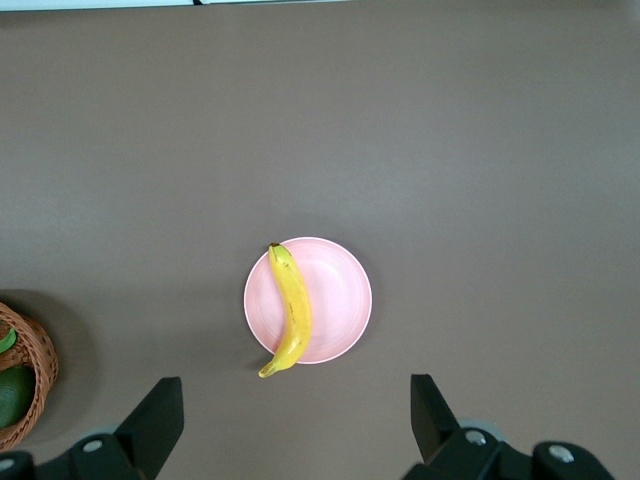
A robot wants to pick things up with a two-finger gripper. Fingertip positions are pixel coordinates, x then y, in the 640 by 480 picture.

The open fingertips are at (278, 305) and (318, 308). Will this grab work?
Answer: Yes

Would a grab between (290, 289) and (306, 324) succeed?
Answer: No

